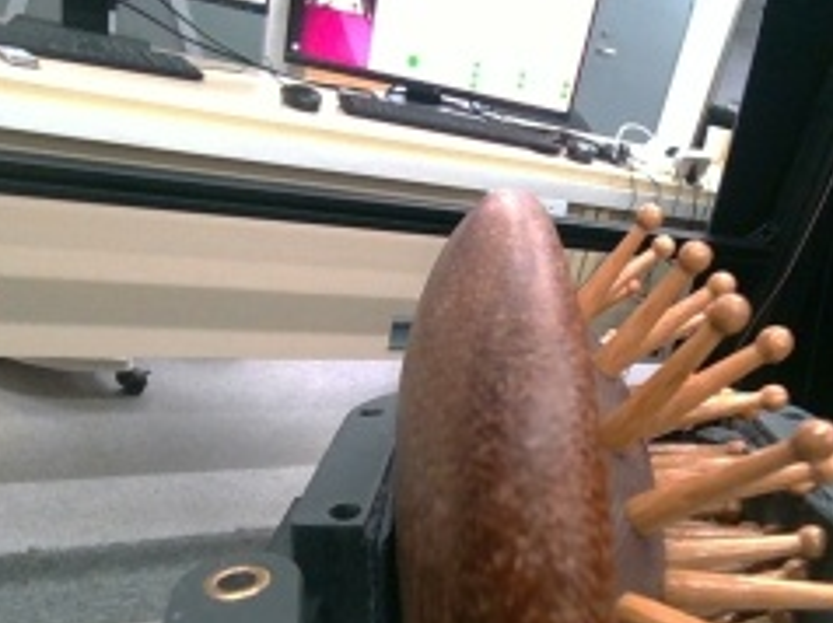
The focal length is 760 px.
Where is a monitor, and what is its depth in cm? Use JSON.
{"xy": [484, 47], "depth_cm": 155.5}
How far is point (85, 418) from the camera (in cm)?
165.4
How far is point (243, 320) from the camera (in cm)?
133.1
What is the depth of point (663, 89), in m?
4.753
